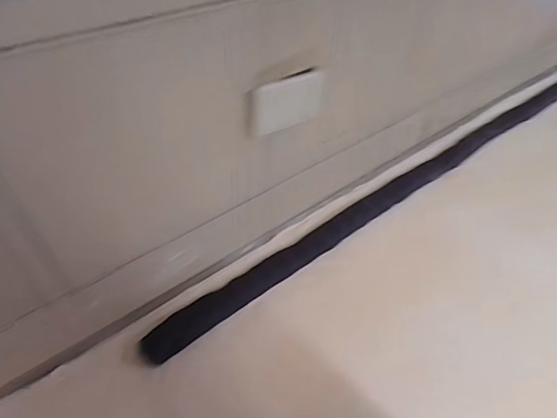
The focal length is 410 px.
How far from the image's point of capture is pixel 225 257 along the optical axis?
667 mm

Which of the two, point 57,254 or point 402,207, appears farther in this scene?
point 402,207

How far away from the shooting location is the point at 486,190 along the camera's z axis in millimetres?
892

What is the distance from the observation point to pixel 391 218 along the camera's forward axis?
30.74 inches

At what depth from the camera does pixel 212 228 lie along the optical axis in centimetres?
63.6

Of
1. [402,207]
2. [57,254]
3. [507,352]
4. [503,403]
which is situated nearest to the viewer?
[57,254]

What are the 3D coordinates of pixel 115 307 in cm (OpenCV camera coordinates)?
(-22.7, 13.8, 59.5)

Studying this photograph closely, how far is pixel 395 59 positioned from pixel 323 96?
16.0cm

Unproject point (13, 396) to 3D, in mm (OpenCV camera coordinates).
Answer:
(-340, 241, 557)

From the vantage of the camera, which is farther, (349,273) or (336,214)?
(336,214)

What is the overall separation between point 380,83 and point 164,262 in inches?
17.79

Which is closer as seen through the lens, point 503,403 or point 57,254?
point 57,254

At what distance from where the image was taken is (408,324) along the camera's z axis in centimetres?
63.4

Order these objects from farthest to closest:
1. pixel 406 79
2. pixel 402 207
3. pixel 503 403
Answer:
1. pixel 402 207
2. pixel 406 79
3. pixel 503 403

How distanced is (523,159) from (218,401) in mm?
853

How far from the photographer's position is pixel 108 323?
60.0cm

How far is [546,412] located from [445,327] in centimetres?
17.3

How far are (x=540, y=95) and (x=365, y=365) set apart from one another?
38.59 inches

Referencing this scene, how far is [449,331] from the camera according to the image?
0.64 m

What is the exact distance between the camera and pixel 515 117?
101.8 centimetres

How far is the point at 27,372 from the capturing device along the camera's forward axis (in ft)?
1.85

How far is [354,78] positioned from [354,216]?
0.840 feet

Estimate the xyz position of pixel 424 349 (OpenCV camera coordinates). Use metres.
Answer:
(0.224, 0.214, 0.607)
